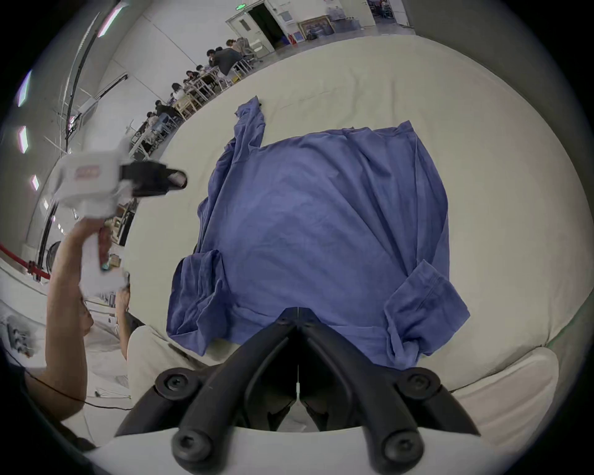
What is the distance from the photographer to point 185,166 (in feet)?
1.863

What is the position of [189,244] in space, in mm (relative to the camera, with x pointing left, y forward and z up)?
(252, 363, -14)

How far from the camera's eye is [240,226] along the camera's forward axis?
11.46 inches

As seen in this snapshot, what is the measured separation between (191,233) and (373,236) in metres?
0.382

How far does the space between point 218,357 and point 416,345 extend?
292 millimetres

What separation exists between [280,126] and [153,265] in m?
0.544

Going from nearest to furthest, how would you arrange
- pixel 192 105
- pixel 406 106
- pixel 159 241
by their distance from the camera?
pixel 406 106, pixel 159 241, pixel 192 105

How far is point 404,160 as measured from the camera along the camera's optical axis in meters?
0.204

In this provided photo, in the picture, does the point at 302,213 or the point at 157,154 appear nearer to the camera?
the point at 302,213

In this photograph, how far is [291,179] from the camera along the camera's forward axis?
28.1 centimetres

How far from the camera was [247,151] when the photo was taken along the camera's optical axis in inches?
14.19

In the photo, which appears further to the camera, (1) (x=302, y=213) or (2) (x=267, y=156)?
(2) (x=267, y=156)

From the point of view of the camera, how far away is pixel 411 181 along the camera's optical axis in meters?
0.190

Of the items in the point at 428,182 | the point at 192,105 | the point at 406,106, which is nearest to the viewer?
the point at 428,182

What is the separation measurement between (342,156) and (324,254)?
6.28 inches

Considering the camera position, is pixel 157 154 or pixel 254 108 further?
pixel 157 154

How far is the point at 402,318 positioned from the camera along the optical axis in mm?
144

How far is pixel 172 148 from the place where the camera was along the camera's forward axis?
0.892 m

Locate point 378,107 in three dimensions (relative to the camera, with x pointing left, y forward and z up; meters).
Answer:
(-0.164, 0.265, 0.263)

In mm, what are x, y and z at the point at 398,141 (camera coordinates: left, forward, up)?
(-157, 219, 151)

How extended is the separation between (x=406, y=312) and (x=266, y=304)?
0.172 m

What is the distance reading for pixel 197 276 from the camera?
11.10 inches

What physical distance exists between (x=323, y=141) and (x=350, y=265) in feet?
0.726
